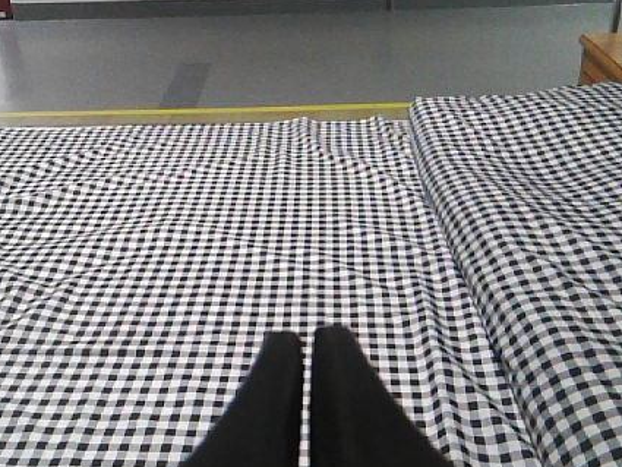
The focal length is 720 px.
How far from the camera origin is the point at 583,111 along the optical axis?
1.237 metres

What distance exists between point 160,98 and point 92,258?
2.343 meters

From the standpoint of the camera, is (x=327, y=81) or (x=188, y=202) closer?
(x=188, y=202)

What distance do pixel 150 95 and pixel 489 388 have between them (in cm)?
279.8

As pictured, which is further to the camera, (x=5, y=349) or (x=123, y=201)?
(x=123, y=201)

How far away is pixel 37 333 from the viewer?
888 millimetres

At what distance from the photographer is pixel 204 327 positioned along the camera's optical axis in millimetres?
881

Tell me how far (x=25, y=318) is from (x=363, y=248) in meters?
0.459

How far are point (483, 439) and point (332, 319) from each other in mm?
249

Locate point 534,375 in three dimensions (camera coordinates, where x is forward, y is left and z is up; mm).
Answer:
(710, -218, -138)

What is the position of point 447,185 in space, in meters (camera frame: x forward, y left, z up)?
(1.091, -0.208, 0.073)

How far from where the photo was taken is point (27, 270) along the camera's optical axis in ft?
3.340

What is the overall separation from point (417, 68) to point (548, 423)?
301.7cm

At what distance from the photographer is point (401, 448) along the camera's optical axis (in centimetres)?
8.2

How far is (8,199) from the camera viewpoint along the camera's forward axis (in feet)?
3.976

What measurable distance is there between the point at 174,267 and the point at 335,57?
9.538 ft

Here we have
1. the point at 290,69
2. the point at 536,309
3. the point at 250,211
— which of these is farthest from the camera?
the point at 290,69

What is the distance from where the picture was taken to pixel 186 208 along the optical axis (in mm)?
1158

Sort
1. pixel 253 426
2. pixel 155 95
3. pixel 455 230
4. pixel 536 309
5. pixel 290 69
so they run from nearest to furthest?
pixel 253 426, pixel 536 309, pixel 455 230, pixel 155 95, pixel 290 69

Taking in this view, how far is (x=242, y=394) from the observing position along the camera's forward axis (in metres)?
0.092

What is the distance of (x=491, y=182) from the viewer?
42.11 inches

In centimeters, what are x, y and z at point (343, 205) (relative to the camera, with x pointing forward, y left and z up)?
(115.1, -5.3, 4.4)

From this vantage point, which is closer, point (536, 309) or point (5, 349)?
point (536, 309)
